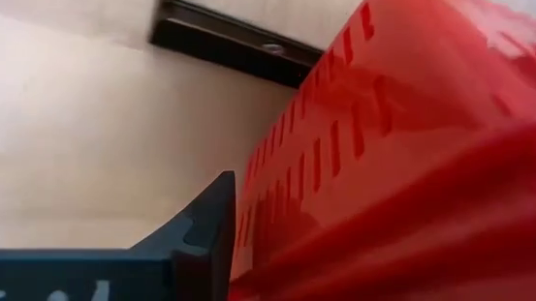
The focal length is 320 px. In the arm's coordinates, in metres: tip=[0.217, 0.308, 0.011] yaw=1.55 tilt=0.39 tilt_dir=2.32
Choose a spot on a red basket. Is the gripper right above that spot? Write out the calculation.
Red basket: at (394, 202)
Going straight down, the gripper lands at: (266, 181)
Gap right in the picture ≈ 0.000 m
Gap up in the picture ≈ 0.011 m, after correcting for the viewing angle (in raw pixels, the point is below the landing spot)
Picture right, in the arm's axes = (cos(yaw), sin(yaw)) = (cos(1.55), sin(1.55)) = (0.021, 1.000)
Picture up, in the arm's axes = (-sin(yaw), cos(yaw)) = (-1.000, 0.021)
Move = gap right × picture right + gap up × picture up = 0.000 × (0.021, 1.000) + 0.011 × (-1.000, 0.021) = (-0.011, 0.000) m
Target = tip + move = (0.217, 0.308) + (-0.011, 0.000) = (0.206, 0.308) m
Distance to move = √((-0.011)² + 0.000²) = 0.011 m
Lined up (within 0.02 m)? 0.011 < 0.02, so yes
